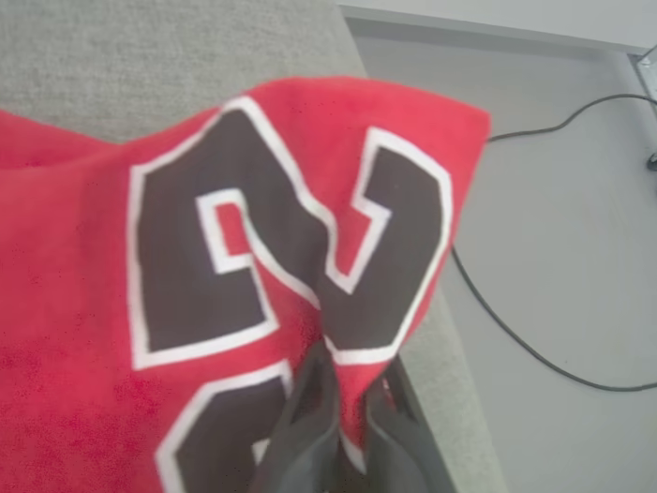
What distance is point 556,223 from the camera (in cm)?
76.3

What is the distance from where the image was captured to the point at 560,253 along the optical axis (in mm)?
749

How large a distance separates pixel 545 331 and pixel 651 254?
0.322 metres

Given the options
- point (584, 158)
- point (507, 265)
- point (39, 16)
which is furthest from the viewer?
point (584, 158)

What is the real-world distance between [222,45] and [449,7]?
57.1cm

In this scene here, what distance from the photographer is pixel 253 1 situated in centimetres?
26.9

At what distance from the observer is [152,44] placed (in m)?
0.223

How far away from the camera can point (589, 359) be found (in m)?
0.712

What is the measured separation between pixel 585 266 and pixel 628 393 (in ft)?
0.712

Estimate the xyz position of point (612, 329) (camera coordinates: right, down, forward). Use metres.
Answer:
(0.474, 0.139, 0.745)

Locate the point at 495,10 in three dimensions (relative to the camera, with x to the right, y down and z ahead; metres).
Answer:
(0.261, -0.368, 0.728)

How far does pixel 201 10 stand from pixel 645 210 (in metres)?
0.917

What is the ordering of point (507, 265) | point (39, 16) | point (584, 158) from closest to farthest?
1. point (39, 16)
2. point (507, 265)
3. point (584, 158)

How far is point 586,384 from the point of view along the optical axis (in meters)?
0.700

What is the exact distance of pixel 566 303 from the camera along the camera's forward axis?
28.71 inches

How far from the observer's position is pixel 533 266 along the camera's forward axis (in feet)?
2.327

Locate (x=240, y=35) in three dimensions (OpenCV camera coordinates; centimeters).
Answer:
(-4.6, -11.2, 25.2)

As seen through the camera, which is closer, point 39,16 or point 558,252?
point 39,16

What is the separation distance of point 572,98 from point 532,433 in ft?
2.011

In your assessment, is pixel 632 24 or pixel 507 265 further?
pixel 632 24

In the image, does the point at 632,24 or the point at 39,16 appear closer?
the point at 39,16

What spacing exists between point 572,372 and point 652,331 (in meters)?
0.212

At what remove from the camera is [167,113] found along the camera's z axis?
0.680 feet
